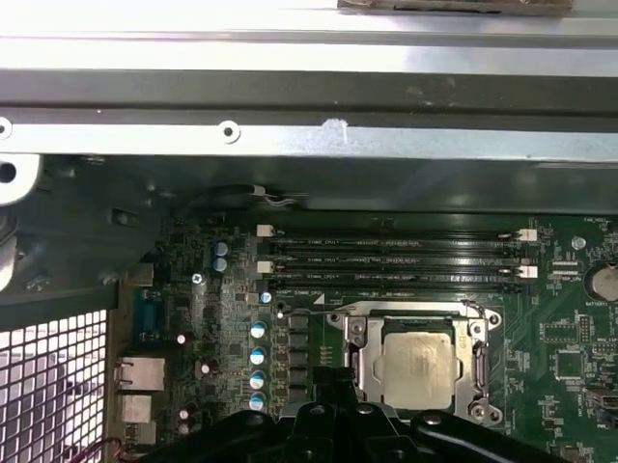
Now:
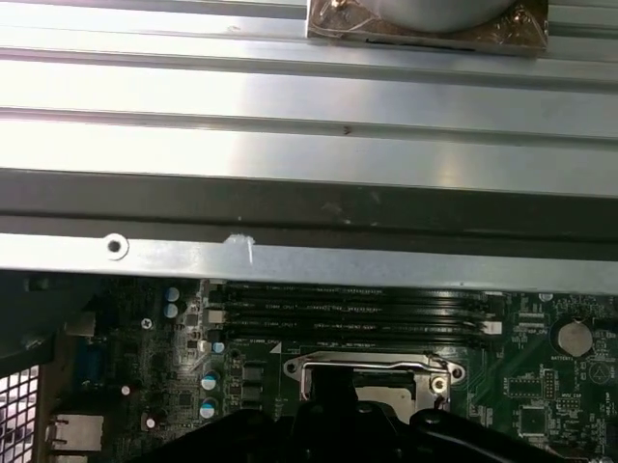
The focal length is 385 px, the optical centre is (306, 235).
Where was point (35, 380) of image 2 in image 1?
[104, 323]
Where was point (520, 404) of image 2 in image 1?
[556, 349]
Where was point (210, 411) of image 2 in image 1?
[260, 358]
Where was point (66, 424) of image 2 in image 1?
[131, 366]
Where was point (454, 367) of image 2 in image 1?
[490, 313]
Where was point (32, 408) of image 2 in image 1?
[102, 348]
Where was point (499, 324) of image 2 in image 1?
[535, 269]
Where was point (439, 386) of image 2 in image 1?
[477, 331]
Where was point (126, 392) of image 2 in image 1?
[182, 340]
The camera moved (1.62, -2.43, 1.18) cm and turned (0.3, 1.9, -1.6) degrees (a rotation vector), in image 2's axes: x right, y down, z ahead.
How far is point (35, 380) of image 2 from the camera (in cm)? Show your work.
Match in image 1: (104, 323)
Lens distortion: small
Without the rotation = (104, 323) rotated by (-0.3, -1.9, 1.6) degrees = (85, 321)
Parallax in y = 321 − 380 = -59 px
Pixels from centre = 321 − 235 = 86 px
Depth = (focal length × move down − pixels from centre × move ahead) / parallax = (385 × (-2.43) − 86 × 1.18) / (-59) = (-935.55 − 101.48) / (-59) = -1037.03 / (-59) = 17.6 cm
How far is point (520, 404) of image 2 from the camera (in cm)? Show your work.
Match in image 1: (556, 349)
Lens distortion: small
Without the rotation = (556, 349) rotated by (-0.3, -1.9, 1.6) degrees = (535, 355)
Parallax in y = 355 − 404 = -49 px
Pixels from centre = 355 − 235 = 120 px
Depth = (focal length × move down − pixels from centre × move ahead) / parallax = (385 × (-2.43) − 120 × 1.18) / (-49) = (-935.55 − 141.6) / (-49) = -1077.15 / (-49) = 22.0 cm
